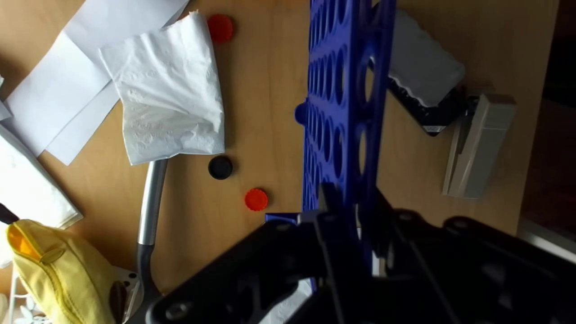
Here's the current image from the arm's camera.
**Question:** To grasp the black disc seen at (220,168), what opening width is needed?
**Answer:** 33 mm

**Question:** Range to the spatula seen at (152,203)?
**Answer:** 413 mm

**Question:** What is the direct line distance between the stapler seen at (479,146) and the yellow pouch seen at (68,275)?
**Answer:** 510 mm

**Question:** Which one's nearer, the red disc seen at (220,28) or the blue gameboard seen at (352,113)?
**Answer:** the blue gameboard

